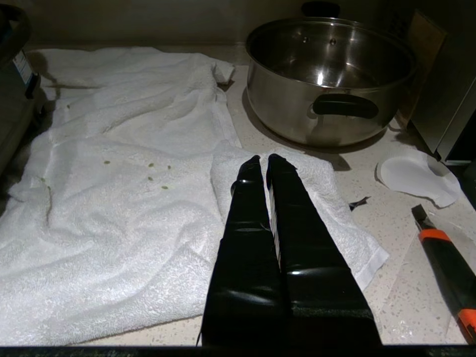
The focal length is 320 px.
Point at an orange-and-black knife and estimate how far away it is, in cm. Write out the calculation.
Position in the image: (460, 287)
Opposite edges: (441, 293), (473, 272)
Apparent size = sqrt((473 - 441)**2 + (293 - 272)**2) = 38 px
Real size ~ 3.7 cm
Distance from the camera = focal length * real size / apparent size = 320 * 3.7 / 38 = 31.2 cm
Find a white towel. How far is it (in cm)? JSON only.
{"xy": [123, 208], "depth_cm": 37.9}
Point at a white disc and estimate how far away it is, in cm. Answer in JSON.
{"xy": [416, 175], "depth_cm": 43.6}
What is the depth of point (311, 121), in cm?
42.9
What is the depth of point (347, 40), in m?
0.557
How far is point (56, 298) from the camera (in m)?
0.299
